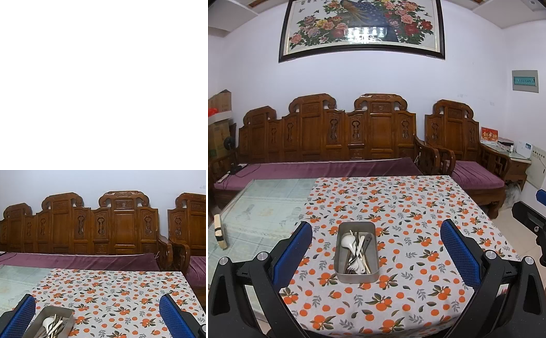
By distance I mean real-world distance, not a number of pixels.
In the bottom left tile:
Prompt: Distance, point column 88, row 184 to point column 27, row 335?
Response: Around 153.1 centimeters.

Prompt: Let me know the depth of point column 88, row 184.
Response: Somewhere near 154.3 centimeters.

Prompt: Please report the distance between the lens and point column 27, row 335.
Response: Around 41.0 centimeters.

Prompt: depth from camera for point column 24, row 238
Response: It's about 178.0 centimeters away.

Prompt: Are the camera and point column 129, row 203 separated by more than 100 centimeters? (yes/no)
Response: yes

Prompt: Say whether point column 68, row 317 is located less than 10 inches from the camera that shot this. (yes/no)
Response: no

